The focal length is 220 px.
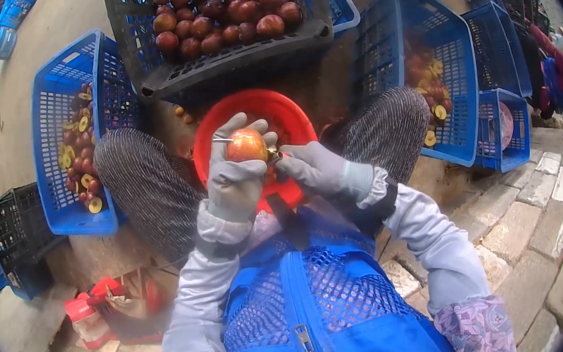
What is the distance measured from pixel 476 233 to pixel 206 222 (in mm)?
890

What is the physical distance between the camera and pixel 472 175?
2.923ft

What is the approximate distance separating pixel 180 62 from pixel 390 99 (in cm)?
43.6

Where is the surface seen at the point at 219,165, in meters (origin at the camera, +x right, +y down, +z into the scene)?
(-0.069, -0.012, 0.234)

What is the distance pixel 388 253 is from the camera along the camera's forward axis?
73.9 cm

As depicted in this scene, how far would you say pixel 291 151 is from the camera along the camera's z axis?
0.284 metres

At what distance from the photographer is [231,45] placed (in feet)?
1.347

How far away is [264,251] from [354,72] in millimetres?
684

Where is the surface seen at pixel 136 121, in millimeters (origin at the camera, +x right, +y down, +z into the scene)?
(-472, -177, 573)

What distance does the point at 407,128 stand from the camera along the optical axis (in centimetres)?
28.7

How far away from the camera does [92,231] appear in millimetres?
406

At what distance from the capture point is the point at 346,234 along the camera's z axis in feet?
1.187

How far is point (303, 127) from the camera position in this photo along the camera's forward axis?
495mm

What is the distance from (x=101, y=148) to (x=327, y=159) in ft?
1.103

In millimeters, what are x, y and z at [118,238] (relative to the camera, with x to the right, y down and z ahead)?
(-693, 270, 697)

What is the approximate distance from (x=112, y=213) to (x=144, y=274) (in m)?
0.490

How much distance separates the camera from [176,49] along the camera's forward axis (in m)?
0.385
